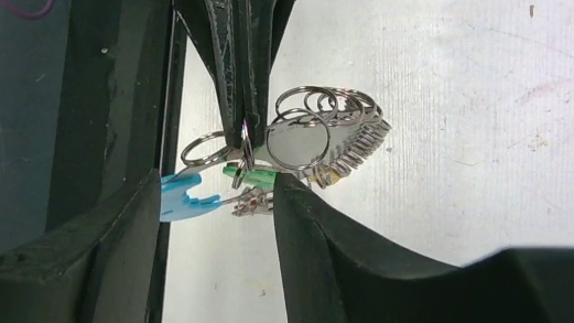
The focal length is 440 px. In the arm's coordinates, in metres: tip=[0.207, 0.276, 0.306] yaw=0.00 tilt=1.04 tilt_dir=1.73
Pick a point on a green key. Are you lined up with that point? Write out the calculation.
Green key: at (258, 180)
Spot straight below the gripper: (298, 188)
Offset right in the picture ≈ 0.011 m, ignoring height (the point only appears left of the landing spot because of the viewpoint)
Offset up in the picture ≈ 0.001 m
Picture right, in the arm's axes = (cos(yaw), sin(yaw)) = (cos(0.00), sin(0.00)) = (1.000, 0.000)
Picture up, in the arm's axes = (-sin(yaw), cos(yaw)) = (0.000, 1.000)
Move = offset right * picture right + offset up * picture up = 0.011 * (1.000, 0.000) + 0.001 * (0.000, 1.000) = (0.011, 0.001) m
New position = tip + move = (0.207, 0.276) + (0.011, 0.001) = (0.218, 0.277) m
Length of the move = sqrt(0.011^2 + 0.001^2) = 0.011 m
Lined up (within 0.02 m)? 0.011 < 0.02, so yes
